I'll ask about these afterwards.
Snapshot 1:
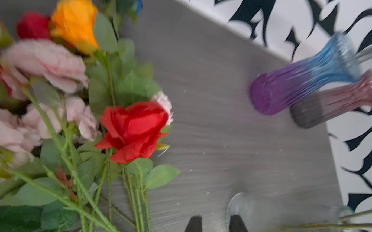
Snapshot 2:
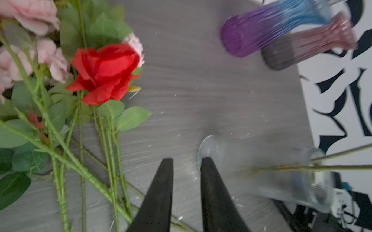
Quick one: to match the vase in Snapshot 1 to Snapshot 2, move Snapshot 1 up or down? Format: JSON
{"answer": "up"}

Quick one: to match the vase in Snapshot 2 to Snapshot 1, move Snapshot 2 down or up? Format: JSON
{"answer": "down"}

